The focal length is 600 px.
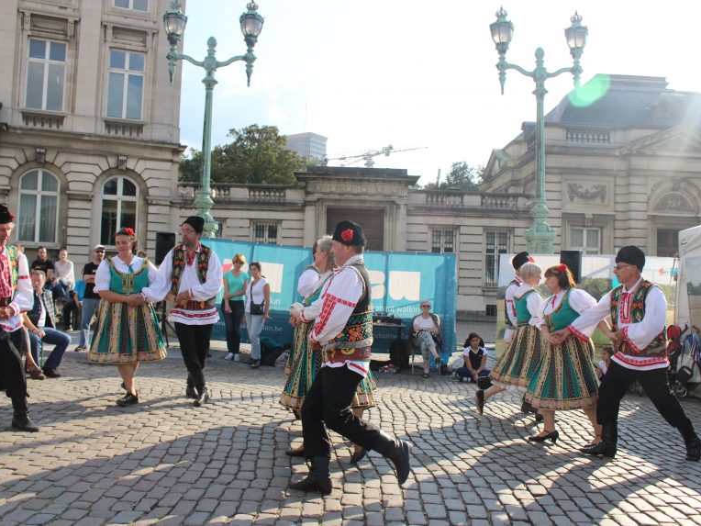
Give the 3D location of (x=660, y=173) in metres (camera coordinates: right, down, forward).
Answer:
(14.53, -4.22, 27.71)

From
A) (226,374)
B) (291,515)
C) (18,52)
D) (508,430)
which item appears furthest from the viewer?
(18,52)

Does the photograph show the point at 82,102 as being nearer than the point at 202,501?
No

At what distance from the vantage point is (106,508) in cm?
393

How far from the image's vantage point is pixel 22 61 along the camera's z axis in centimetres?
2522

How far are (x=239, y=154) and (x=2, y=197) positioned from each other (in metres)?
20.5

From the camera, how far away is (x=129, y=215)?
26.1 meters

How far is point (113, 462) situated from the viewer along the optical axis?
189 inches

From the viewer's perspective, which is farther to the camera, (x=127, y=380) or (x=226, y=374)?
(x=226, y=374)

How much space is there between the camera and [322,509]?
4032 millimetres

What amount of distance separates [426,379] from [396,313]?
202cm

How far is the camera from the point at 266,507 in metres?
4.06

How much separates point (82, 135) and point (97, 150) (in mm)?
817

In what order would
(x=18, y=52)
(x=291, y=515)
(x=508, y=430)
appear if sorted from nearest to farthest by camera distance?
1. (x=291, y=515)
2. (x=508, y=430)
3. (x=18, y=52)

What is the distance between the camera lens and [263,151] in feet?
141

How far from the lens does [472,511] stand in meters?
4.12

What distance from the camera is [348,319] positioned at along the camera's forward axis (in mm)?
4509

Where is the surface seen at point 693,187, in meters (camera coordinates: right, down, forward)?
(16.15, -3.54, 27.81)

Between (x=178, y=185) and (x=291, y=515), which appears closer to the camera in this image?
(x=291, y=515)

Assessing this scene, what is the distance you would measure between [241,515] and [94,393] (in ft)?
14.5

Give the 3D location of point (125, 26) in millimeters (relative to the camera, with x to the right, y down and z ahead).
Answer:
(-9772, -10274, 26109)

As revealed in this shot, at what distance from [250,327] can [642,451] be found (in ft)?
23.9

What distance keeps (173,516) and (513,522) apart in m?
2.23
